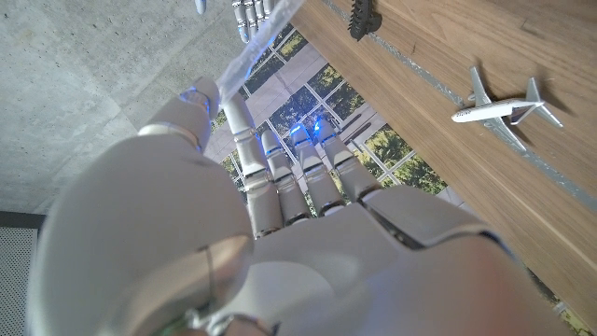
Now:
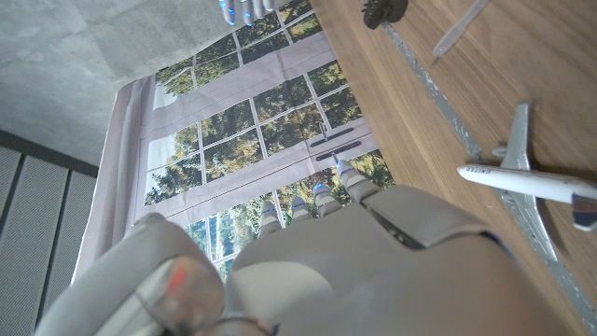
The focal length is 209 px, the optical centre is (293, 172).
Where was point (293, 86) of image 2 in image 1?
[299, 97]
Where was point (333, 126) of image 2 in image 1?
[343, 118]
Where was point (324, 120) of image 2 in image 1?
[334, 116]
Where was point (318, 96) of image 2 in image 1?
[323, 98]
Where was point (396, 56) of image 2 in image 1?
[383, 52]
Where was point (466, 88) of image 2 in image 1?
[439, 63]
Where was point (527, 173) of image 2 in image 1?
[490, 105]
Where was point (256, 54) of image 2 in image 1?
[259, 82]
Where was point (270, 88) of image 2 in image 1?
[281, 105]
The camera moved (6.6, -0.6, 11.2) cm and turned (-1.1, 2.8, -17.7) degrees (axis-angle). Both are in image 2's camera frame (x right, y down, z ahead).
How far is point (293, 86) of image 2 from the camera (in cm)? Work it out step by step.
In image 1: (299, 97)
Lens distortion: small, but non-square pixels can throw off triangulation
Depth ≈ 68.3 cm
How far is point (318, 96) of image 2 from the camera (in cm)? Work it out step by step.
In image 1: (323, 98)
Lens distortion: small, but non-square pixels can throw off triangulation
Depth ≈ 64.5 cm
